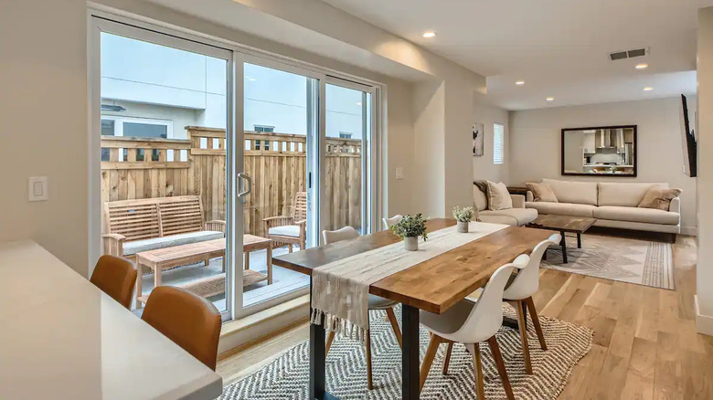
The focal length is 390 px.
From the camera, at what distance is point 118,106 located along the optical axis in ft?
7.32

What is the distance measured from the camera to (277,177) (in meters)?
3.16

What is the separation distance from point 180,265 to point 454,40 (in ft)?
9.53

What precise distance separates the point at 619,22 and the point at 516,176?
17.5 feet

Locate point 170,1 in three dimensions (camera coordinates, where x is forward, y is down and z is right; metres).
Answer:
(2.16, -1.10, -1.03)

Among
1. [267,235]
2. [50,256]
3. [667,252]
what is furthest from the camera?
[667,252]

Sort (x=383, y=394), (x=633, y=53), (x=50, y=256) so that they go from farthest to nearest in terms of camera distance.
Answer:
(x=633, y=53) > (x=383, y=394) > (x=50, y=256)

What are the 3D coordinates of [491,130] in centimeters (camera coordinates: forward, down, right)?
(744, -133, 256)

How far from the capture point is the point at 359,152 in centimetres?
390

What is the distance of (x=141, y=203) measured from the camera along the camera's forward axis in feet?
7.93

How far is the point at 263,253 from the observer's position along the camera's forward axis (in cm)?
310

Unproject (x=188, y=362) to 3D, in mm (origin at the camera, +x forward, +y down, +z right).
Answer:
(722, 299, -309)

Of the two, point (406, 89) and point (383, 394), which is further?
point (406, 89)

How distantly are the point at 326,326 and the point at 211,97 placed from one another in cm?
173

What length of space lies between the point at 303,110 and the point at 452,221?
1.55 meters

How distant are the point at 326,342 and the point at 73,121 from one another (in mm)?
1720

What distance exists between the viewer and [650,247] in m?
5.55

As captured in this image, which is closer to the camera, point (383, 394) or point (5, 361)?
point (5, 361)

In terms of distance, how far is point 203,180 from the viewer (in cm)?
266

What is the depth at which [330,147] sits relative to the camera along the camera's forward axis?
357cm

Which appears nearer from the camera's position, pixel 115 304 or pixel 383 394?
pixel 115 304

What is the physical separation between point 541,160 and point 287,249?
6.37 metres

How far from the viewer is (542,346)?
2477 mm
